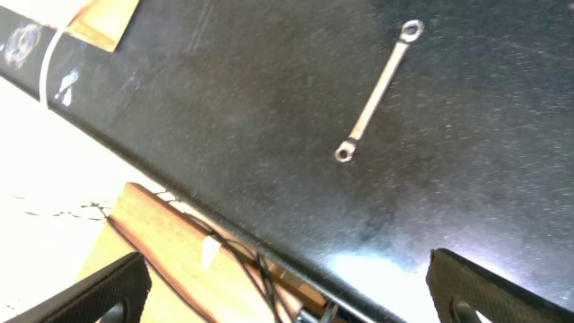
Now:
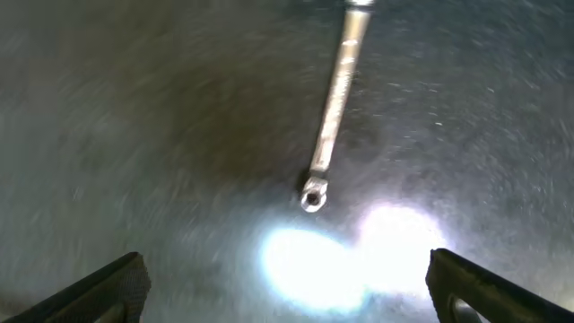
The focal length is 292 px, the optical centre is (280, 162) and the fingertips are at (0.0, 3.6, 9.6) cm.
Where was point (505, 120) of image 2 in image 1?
[504, 133]
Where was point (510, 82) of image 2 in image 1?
[513, 106]
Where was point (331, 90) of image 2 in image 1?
[374, 90]
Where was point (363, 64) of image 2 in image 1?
[402, 78]
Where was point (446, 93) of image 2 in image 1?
[459, 106]
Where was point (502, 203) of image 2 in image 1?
[488, 193]
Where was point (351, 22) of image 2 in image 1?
[397, 50]
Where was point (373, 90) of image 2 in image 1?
[404, 95]
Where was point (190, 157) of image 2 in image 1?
[279, 117]
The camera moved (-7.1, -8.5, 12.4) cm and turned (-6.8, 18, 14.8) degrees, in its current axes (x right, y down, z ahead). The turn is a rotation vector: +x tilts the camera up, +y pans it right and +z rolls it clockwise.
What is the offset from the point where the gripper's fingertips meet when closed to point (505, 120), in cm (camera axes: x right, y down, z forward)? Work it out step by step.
Same point in image 1: (504, 133)
Lens distortion: small
Corrected for the turn = (504, 133) rotated by (6.8, -18, -14.8) degrees = (372, 66)
Disparity in x = 372 - 505 = -133 px
Pixels from centre = 372 - 280 = 92 px
Depth = (focal length * move right - pixels from centre * move ahead) / disparity = (292 * (-7.1) - 92 * 12.4) / (-133) = (-2073.2 - 1140.8) / (-133) = -3214 / (-133) = 24.2 cm
Right of the camera ~ 18.9 cm
Down from the camera ~ -3.5 cm
From the fingertips = (right, down, depth) - fingertips = (18.9, -3.5, 24.2) - (0.0, 3.6, 9.6) = (18.9, -7.1, 14.6) cm
Is that point where the fingertips would close? no
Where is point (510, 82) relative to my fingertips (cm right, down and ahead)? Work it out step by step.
Same point in image 1: (513, 106)
Lens distortion: small
Corrected for the turn = (513, 106) rotated by (6.8, -18, -14.8) degrees = (374, 41)
Disparity in x = 374 - 510 = -136 px
Pixels from centre = 374 - 280 = 94 px
Depth = (focal length * move right - pixels from centre * move ahead) / disparity = (292 * (-7.1) - 94 * 12.4) / (-136) = (-2073.2 - 1165.6) / (-136) = -3238.8 / (-136) = 23.8 cm
Right of the camera ~ 19.0 cm
Down from the camera ~ -6.6 cm
From the fingertips = (right, down, depth) - fingertips = (19.0, -6.6, 23.8) - (0.0, 3.6, 9.6) = (19.0, -10.2, 14.2) cm
Is that point where the fingertips would close? no
